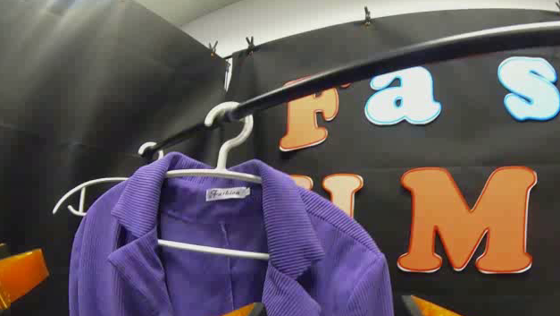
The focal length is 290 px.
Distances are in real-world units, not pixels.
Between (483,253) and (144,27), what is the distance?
1436 mm

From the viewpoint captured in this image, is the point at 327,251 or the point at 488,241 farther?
the point at 488,241

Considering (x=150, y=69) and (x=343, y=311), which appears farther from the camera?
(x=150, y=69)

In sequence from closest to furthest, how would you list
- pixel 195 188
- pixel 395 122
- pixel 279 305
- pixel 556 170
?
pixel 279 305
pixel 195 188
pixel 556 170
pixel 395 122

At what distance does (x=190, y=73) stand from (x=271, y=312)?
1.108 metres

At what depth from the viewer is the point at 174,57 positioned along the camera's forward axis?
42.39 inches

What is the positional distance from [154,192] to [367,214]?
2.042ft

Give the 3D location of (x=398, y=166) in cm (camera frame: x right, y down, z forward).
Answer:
(33.7, 2.6, 77.0)

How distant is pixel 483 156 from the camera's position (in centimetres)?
63.5

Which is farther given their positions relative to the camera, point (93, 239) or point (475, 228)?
point (475, 228)

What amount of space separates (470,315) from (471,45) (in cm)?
76.1

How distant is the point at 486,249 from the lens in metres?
0.557

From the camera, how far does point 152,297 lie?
278 millimetres

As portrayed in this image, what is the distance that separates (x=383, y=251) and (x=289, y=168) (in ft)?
1.444

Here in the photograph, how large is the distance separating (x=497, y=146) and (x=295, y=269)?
694 mm

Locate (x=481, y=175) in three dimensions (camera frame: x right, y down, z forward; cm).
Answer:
(52.6, 4.2, 62.3)

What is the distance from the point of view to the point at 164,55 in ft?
3.424

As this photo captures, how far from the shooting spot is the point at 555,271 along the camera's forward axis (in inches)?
16.58

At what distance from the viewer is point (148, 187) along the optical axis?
1.046ft

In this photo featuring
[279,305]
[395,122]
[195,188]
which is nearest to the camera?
[279,305]

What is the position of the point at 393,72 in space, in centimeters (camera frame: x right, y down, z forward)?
(8.4, -7.7, 20.1)

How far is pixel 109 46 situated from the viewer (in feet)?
2.760

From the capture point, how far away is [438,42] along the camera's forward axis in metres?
0.169
